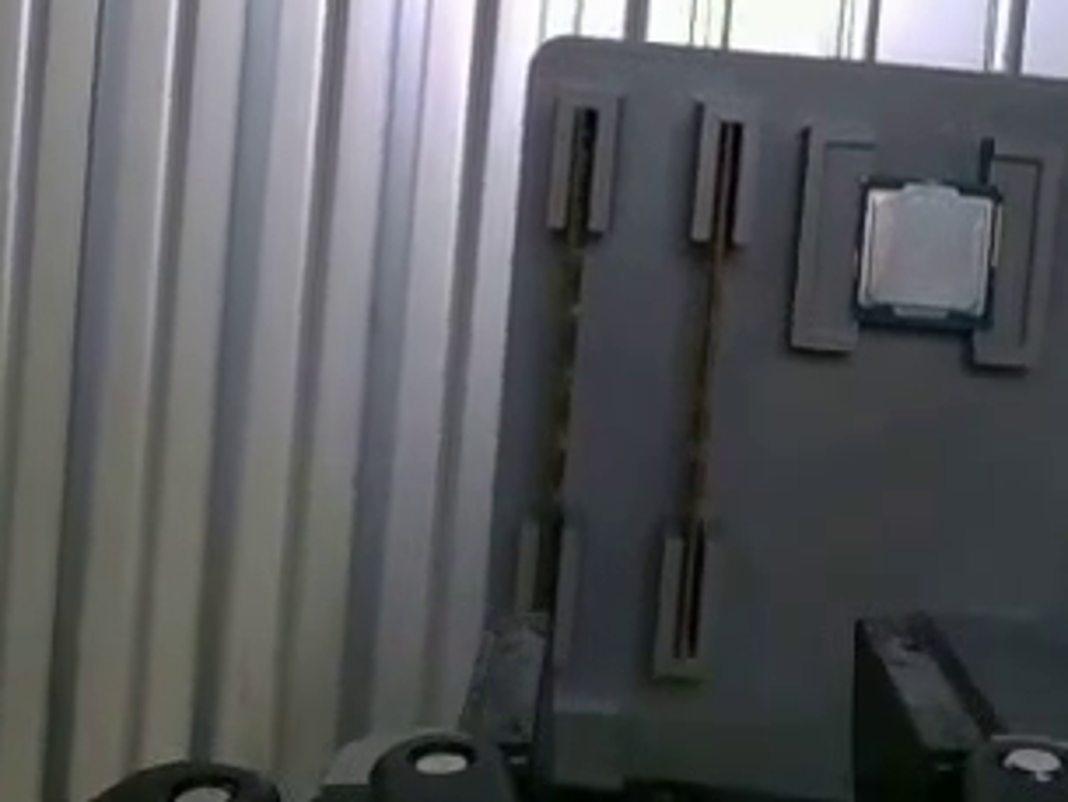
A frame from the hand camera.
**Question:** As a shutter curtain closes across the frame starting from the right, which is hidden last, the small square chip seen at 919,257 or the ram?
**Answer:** The ram

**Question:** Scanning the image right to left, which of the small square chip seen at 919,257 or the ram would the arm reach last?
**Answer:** The ram

